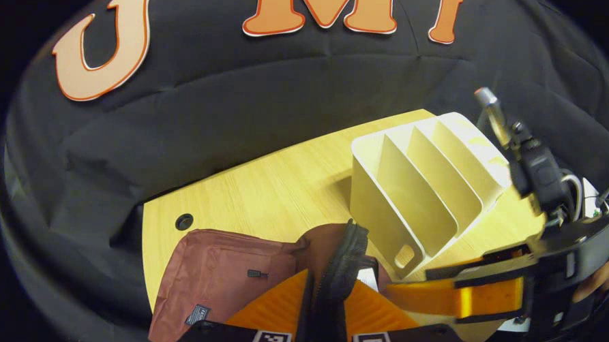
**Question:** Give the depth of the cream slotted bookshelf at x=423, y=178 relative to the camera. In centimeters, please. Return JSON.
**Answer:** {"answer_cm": 32.1}

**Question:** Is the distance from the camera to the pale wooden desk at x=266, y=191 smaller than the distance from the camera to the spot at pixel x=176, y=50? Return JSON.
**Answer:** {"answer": false}

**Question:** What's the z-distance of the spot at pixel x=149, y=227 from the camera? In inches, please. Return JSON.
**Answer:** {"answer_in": 18.6}

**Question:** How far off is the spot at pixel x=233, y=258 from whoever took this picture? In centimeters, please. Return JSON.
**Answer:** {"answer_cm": 32.8}

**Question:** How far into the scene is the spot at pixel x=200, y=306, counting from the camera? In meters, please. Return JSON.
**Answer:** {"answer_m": 0.257}

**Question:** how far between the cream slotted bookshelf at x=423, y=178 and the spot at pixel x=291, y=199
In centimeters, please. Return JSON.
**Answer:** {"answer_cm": 30.4}

